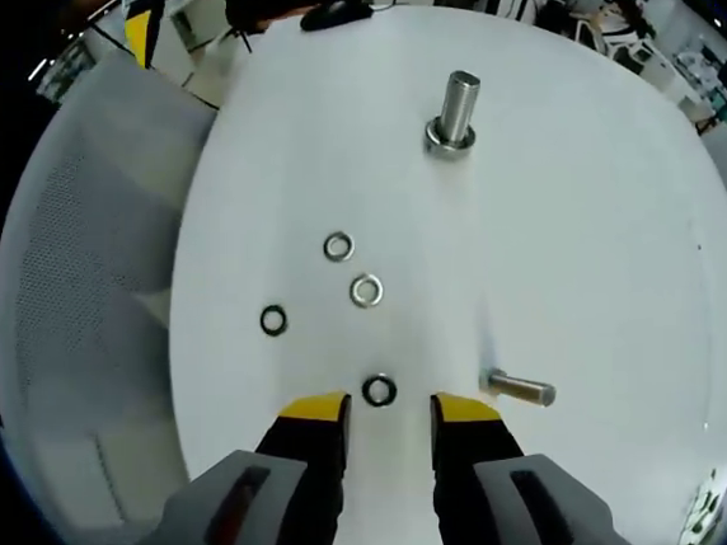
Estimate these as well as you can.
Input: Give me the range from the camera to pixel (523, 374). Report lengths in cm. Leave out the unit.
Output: 13.1
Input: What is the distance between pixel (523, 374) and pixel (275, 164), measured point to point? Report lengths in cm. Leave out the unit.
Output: 22.1
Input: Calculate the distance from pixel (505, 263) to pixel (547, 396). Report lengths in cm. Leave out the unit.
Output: 9.4
